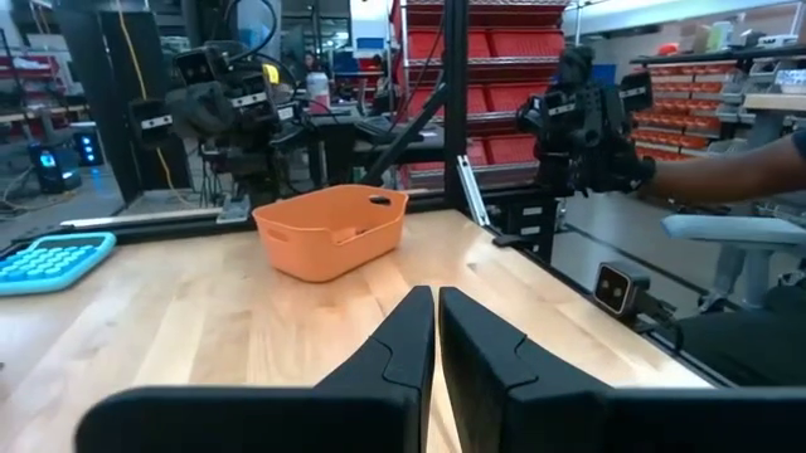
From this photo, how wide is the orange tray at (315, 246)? About 0.211 m.
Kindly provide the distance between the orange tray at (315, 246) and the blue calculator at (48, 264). About 0.356 m.
